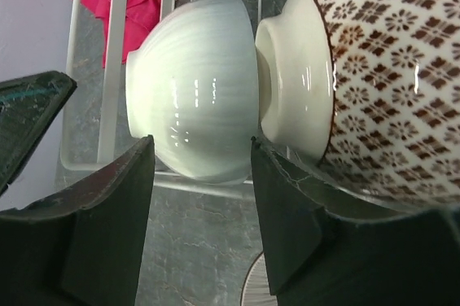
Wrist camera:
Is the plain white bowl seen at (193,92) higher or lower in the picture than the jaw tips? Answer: higher
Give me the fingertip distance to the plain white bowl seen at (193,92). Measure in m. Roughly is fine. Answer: 0.03 meters
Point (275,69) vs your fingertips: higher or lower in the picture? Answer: higher
